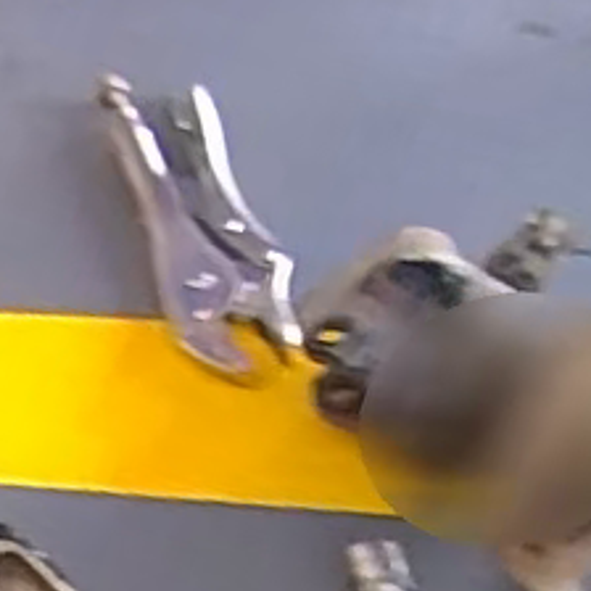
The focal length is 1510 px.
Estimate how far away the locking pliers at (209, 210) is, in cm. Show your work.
Edges: (162, 95), (249, 374)
Real size parallel to the image plane: about 15.2 cm
Size in pixels = sqrt((249 - 162)^2 + (374 - 95)^2) = 292 px
Distance = focal length * real size / size in pixels = 1510 * 15.2 / 292 = 78.6 cm
